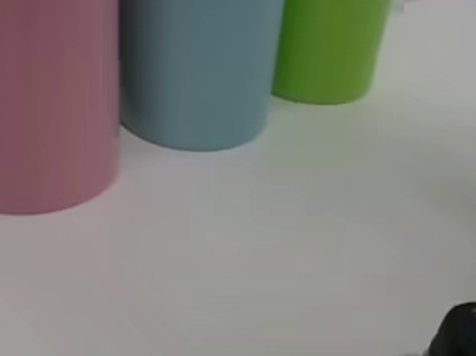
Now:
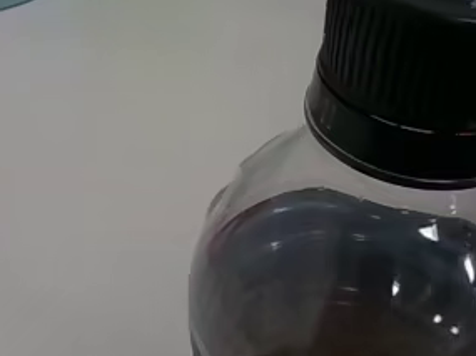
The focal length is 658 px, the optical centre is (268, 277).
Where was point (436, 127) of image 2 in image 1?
out of view
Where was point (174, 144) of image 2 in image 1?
[324, 284]
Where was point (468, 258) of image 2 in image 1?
out of view
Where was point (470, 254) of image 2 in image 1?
out of view
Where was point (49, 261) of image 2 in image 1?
[229, 351]
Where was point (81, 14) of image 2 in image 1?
[272, 164]
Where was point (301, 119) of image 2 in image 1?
[418, 284]
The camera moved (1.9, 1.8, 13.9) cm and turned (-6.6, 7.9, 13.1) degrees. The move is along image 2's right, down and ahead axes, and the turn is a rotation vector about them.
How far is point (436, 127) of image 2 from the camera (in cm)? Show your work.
Same point in image 1: out of view, so can't triangulate
Depth ≈ 8.1 cm
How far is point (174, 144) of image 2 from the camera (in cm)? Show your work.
Same point in image 1: (324, 284)
Lens distortion: small
Without the rotation = (324, 284) rotated by (6.6, -7.9, -13.1) degrees = (225, 206)
Parallax in y = 206 − 144 = 62 px
Pixels from centre = 206 − 277 = -71 px
Depth = (focal length × move down − pixels from centre × move ahead) / parallax = (658 × 1.8 − (-71) × 13.9) / 62 = (1184.4 − (-986.9)) / 62 = 2171.3 / 62 = 35.0 cm
